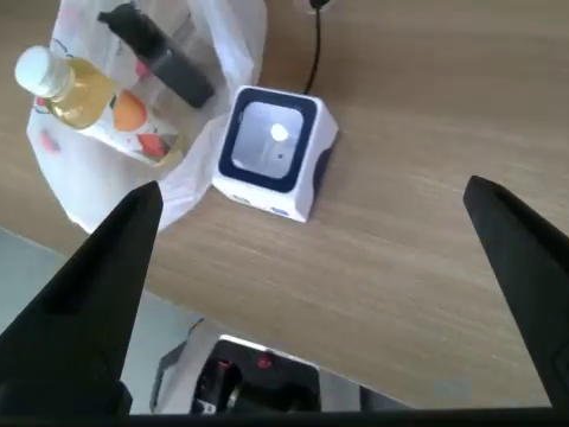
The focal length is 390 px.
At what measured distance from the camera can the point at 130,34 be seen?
378 millimetres

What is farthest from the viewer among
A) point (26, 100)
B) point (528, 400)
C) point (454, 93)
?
point (26, 100)

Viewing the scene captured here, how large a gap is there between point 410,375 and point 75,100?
0.38 m

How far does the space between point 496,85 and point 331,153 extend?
0.17 meters

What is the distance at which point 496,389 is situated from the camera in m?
0.32

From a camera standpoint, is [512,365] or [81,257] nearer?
[81,257]

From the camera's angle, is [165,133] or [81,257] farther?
[165,133]

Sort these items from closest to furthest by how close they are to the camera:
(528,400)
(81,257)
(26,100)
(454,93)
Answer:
(81,257)
(528,400)
(454,93)
(26,100)

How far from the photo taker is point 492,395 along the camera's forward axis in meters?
0.32

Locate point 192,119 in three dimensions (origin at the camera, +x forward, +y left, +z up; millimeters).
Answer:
(460, 110, 113)

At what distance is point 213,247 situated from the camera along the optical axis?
0.42 meters

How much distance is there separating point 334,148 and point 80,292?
13.73 inches

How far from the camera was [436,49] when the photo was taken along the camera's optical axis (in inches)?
15.67

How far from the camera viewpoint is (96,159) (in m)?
0.44

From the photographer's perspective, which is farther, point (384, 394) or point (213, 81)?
point (213, 81)

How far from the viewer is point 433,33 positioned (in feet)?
1.32

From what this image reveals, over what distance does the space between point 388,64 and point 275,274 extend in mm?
251

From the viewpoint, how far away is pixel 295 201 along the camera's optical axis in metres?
0.35

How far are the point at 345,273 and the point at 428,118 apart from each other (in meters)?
0.17

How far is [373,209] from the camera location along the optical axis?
1.241 feet

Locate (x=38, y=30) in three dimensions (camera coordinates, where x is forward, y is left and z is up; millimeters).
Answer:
(593, 385, 287)

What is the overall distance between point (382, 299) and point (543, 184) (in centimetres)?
17.4

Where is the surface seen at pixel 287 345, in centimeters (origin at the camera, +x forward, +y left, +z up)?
(37.1, -0.3, -12.7)
